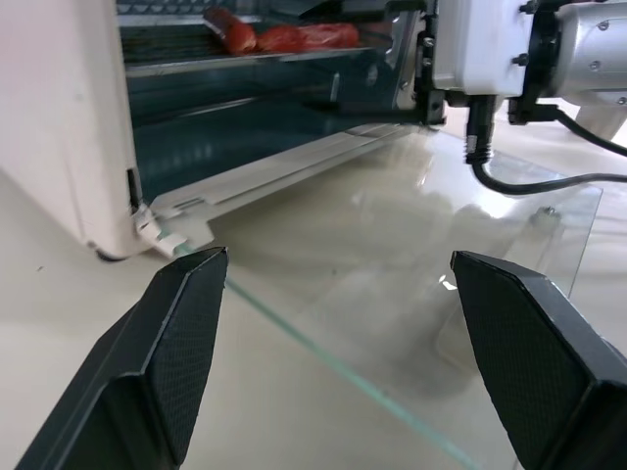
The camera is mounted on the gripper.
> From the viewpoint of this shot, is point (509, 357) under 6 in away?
yep
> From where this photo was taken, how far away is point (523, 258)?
about 9.0 in
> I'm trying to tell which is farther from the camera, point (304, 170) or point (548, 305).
point (304, 170)
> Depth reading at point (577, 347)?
about 2.4 in
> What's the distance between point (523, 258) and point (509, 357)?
about 7.0 in
